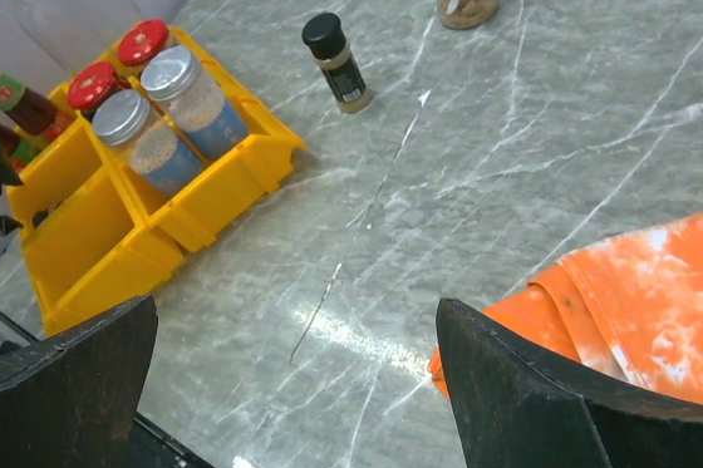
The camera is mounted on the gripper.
The forward offset of the small black-capped bottle from the gripper's fingertips along the gripper's axis is 15 inches.
